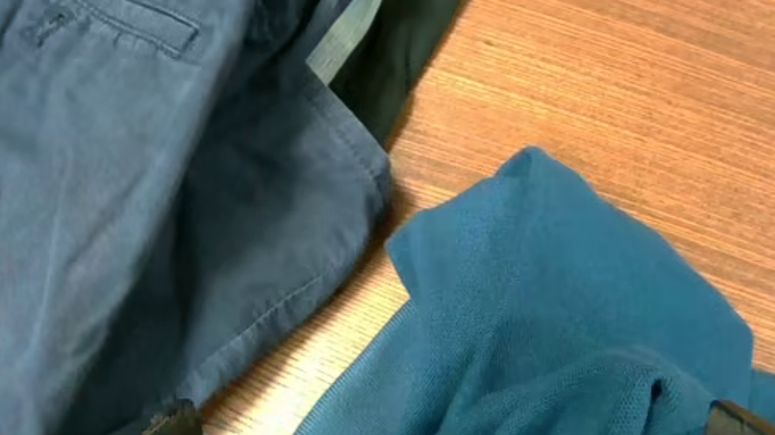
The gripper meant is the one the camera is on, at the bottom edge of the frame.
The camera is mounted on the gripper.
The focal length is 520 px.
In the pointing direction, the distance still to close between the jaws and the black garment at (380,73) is 21 centimeters.
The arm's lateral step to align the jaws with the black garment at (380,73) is 4 centimeters to the left.
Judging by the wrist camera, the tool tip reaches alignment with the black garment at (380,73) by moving up.
